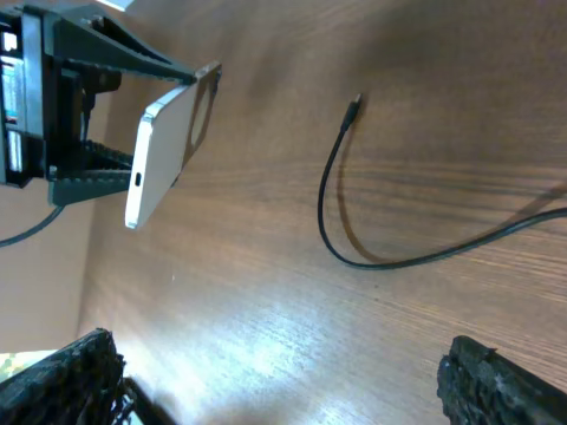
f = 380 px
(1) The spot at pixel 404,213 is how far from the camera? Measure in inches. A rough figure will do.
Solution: 11 inches
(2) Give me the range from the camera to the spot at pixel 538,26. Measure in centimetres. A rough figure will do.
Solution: 23 centimetres
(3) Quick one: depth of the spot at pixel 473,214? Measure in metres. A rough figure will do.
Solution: 0.24 metres
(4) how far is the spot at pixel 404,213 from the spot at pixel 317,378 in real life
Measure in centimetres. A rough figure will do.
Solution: 16 centimetres
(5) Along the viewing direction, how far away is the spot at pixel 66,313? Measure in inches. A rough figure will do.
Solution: 35 inches
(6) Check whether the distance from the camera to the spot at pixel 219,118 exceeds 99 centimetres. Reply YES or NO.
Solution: NO
